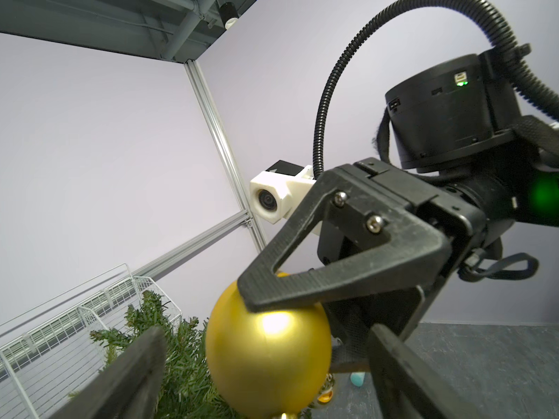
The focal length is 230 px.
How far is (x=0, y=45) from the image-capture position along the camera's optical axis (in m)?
0.429

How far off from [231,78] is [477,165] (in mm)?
776

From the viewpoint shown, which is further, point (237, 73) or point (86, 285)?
point (237, 73)

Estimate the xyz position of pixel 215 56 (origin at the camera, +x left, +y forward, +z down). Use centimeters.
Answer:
(21.7, 76.7, -48.0)

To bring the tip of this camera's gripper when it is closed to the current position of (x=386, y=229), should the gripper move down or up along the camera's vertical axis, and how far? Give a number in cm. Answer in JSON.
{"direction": "up", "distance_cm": 4.1}

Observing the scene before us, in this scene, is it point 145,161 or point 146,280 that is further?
point 145,161

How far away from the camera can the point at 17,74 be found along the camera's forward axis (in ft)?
1.453

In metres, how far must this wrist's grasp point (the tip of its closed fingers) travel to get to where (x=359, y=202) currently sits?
0.072

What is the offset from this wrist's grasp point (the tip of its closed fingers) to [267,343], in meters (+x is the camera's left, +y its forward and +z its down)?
(-0.002, -0.003, 0.000)

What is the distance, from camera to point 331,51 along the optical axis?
60.8cm

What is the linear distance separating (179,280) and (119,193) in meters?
0.264

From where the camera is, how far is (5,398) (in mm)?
354

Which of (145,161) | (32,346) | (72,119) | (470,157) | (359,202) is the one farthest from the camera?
(145,161)

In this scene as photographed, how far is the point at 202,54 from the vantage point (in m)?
0.789

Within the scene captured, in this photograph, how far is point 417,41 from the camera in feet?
1.720

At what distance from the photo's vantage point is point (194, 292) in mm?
665

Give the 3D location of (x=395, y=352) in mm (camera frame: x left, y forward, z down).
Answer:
(-38, 81, 44)

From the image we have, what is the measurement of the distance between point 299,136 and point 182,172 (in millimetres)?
374

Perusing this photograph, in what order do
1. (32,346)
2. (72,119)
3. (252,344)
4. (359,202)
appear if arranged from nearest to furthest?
(252,344) < (359,202) < (32,346) < (72,119)

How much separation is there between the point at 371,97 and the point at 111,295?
0.734 metres

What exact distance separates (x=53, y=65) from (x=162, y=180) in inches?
13.03

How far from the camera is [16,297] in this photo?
38.9 centimetres

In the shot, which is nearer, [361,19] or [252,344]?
[252,344]

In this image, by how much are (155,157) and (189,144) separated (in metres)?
0.137

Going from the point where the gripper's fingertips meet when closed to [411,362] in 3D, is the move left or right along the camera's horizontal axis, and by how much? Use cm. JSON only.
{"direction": "right", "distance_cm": 4.8}

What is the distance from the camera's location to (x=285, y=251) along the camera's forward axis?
110 millimetres

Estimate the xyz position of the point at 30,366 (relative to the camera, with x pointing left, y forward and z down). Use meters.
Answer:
(0.435, 0.380, 0.257)
